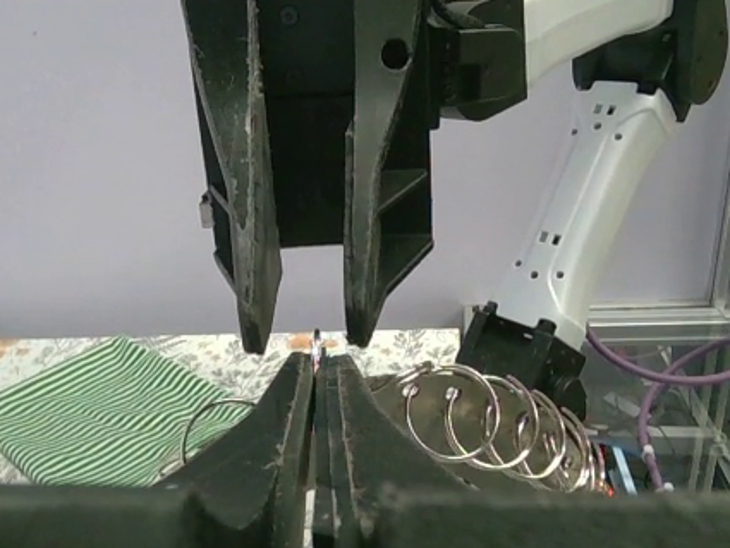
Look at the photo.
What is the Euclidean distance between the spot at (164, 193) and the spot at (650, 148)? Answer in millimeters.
566 mm
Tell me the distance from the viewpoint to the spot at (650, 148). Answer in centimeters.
49.3 cm
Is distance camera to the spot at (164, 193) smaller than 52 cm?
nope
